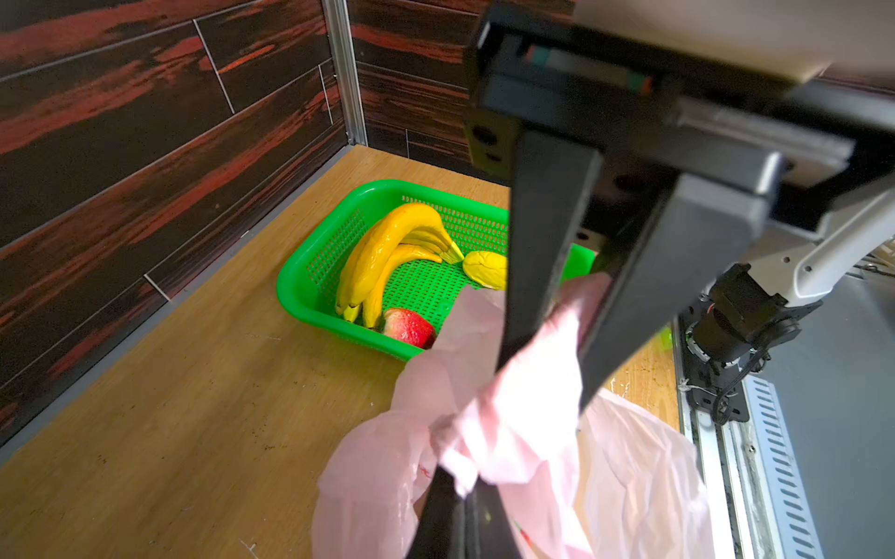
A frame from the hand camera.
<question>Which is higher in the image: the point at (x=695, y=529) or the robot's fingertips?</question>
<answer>In the image, the robot's fingertips appear higher than the point at (x=695, y=529).</answer>
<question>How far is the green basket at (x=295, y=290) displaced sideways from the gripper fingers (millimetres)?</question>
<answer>For the green basket at (x=295, y=290): 193 millimetres to the left.</answer>
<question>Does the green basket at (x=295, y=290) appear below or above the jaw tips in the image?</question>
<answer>The green basket at (x=295, y=290) appears above the jaw tips in the image.</answer>
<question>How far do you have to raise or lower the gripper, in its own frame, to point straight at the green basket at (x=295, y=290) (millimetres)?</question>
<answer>For the arm to point straight at the green basket at (x=295, y=290), its up/down shift in the gripper frame is 83 millimetres down.</answer>
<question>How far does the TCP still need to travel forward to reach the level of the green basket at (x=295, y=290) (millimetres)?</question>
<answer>Still 268 millimetres.</answer>
